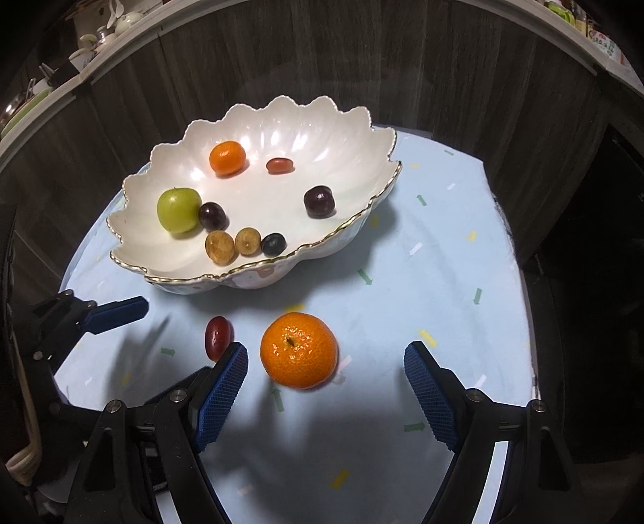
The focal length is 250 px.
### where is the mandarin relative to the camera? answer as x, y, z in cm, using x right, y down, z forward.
(-1.4, 3.9, 13.0)

